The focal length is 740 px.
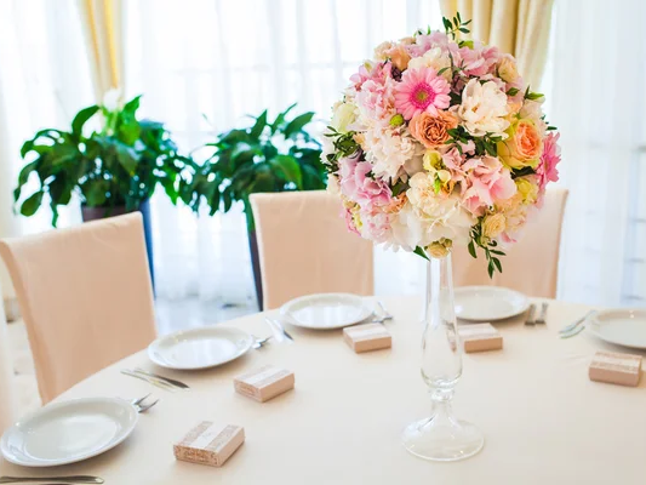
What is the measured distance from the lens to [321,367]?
1567mm

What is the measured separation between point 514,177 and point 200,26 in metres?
3.04

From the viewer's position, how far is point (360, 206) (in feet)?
3.99

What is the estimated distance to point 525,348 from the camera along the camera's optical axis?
1.62m

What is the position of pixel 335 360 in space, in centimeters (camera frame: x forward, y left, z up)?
(160, -3, -26)

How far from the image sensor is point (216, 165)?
340 centimetres

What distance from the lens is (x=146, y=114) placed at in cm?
411

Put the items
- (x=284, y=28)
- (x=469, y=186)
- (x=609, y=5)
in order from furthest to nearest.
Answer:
(x=284, y=28)
(x=609, y=5)
(x=469, y=186)

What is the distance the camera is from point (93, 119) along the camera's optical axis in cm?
423

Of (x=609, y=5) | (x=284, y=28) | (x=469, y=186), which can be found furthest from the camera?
(x=284, y=28)

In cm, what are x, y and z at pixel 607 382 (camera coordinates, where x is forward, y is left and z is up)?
(143, -55, -27)

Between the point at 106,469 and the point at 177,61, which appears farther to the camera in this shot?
the point at 177,61

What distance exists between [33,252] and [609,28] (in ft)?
7.44

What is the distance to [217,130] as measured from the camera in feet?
12.9

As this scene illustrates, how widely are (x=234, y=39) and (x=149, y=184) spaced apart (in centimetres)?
88

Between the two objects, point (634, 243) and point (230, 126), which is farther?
point (230, 126)

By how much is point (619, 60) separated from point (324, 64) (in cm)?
138

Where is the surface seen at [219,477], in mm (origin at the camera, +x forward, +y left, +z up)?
(1168, 162, -369)

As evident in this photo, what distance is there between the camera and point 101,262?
6.78ft

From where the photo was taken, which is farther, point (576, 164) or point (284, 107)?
point (284, 107)

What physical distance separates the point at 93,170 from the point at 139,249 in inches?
58.5

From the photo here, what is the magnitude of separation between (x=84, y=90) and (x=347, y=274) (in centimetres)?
245

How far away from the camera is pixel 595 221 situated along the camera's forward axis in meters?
3.13
